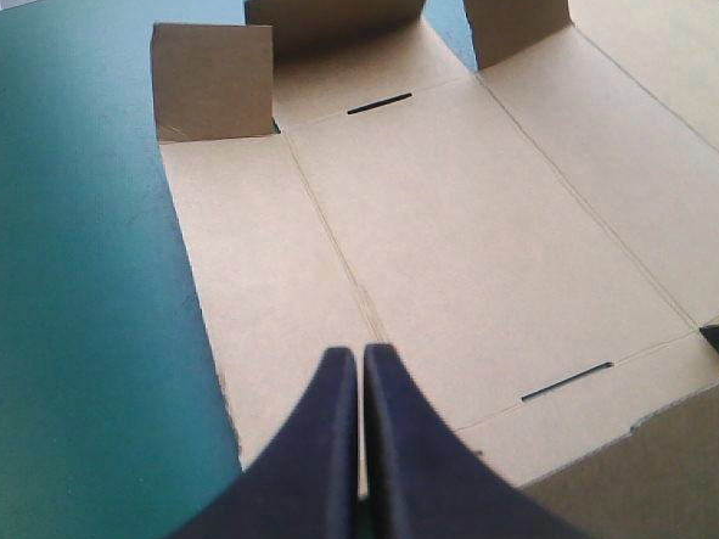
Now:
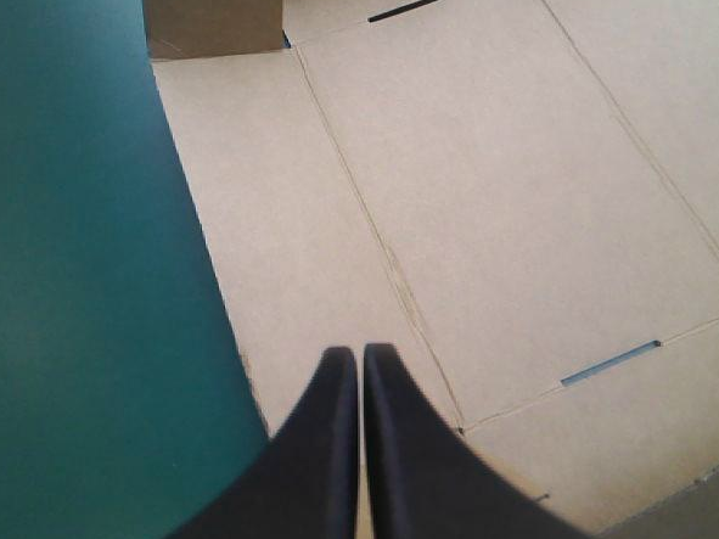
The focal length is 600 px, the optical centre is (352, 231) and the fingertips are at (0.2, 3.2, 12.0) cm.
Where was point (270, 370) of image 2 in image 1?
[245, 388]
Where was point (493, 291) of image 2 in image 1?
[456, 321]
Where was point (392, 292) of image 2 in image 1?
[363, 323]
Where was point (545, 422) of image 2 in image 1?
[507, 435]
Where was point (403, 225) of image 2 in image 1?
[375, 267]
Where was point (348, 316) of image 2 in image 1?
[321, 342]
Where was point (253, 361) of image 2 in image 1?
[230, 380]
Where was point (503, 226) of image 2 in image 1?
[465, 268]
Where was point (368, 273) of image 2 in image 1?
[341, 306]
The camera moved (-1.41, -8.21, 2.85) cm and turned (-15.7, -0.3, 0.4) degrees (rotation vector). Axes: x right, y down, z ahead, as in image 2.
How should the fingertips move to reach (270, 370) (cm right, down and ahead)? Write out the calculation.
Match in image 1: (245, 388)
Lens distortion: small
Corrected for the turn = (245, 388) rotated by (15.7, 0.3, -0.4) degrees = (252, 221)
Disparity in y = 221 - 370 = -149 px
Pixels from centre = 221 - 231 = -10 px
Depth = (focal length · move down - pixels from centre · move ahead) / disparity = (600 · (-8.21) - (-10) · 2.85) / (-149) = (-4926 - (-28.5)) / (-149) = -4897.5 / (-149) = 32.9 cm
Right of the camera = (x - centre x) · depth / focal length = (270 - 352) · 32.9 / 600 = -4.5 cm
Down from the camera = (y - centre y) · depth / focal length = (370 - 231) · 32.9 / 600 = 7.6 cm
From the fingertips = (right, down, depth) - fingertips = (-4.5, 7.6, 32.9) - (0.2, 3.2, 12.0) = (-4.7, 4.4, 20.9) cm
Between the fingers? no
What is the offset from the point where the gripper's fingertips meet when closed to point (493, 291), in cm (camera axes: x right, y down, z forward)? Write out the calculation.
Match in image 1: (456, 321)
Lens distortion: small
Corrected for the turn = (456, 321) rotated by (15.7, 0.3, -0.4) degrees = (459, 155)
Disparity in y = 155 - 291 = -136 px
Pixels from centre = 155 - 231 = -76 px
Depth = (focal length · move down - pixels from centre · move ahead) / disparity = (600 · (-8.21) - (-76) · 2.85) / (-136) = (-4926 - (-216.6)) / (-136) = -4709.4 / (-136) = 34.6 cm
Right of the camera = (x - centre x) · depth / focal length = (493 - 352) · 34.6 / 600 = 8.1 cm
Down from the camera = (y - centre y) · depth / focal length = (291 - 231) · 34.6 / 600 = 3.5 cm
From the fingertips = (right, down, depth) - fingertips = (8.1, 3.5, 34.6) - (0.2, 3.2, 12.0) = (7.9, 0.3, 22.6) cm
Between the fingers? no
